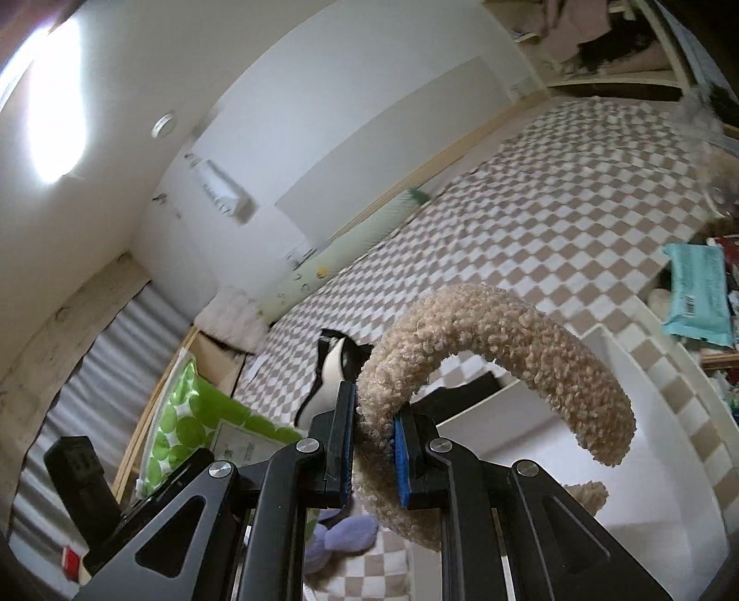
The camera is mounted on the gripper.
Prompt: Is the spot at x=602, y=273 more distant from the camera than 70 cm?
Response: no

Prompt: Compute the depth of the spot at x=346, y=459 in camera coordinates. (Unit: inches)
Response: 2.9 in

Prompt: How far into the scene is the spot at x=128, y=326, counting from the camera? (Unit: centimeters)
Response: 103.8 cm

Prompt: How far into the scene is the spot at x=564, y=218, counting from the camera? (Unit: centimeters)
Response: 48.0 cm

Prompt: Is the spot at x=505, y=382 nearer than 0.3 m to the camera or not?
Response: no

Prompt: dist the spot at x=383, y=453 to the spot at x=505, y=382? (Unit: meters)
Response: 0.354 m

